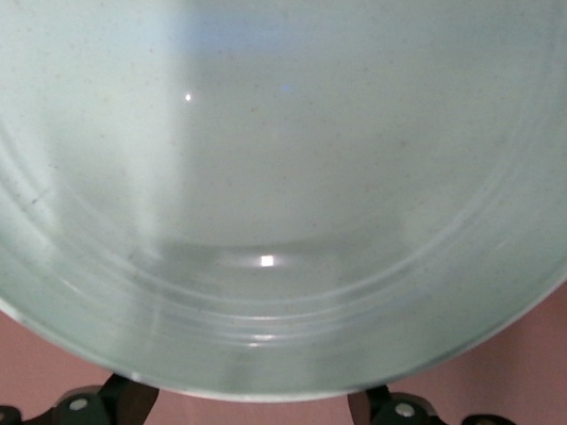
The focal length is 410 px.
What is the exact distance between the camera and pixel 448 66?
161 mm

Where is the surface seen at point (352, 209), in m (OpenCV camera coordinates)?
(0.030, -0.001, 0.182)

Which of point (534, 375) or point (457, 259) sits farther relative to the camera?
point (457, 259)

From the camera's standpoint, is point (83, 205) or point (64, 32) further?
point (83, 205)

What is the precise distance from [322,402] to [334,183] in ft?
0.291

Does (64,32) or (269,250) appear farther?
(269,250)

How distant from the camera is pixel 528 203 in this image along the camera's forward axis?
160 mm

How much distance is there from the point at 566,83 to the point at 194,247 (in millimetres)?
161

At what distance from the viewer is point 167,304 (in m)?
0.183

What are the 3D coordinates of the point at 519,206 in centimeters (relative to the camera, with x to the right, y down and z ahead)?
(9.2, -0.2, 16.2)

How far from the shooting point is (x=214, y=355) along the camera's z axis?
17.3cm

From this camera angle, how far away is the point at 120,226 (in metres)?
0.183

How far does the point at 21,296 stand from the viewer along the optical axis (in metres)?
0.162

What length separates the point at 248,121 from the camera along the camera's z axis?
176 millimetres

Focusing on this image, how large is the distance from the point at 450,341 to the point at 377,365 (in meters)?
0.029

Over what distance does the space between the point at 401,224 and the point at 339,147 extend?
1.68 inches

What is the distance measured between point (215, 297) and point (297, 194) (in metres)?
0.059

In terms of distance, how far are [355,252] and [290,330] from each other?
0.044m

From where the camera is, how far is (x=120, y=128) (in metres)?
0.174

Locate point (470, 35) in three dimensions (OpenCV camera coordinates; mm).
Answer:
(69, -65, 153)

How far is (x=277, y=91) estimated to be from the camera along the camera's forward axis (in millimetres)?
171
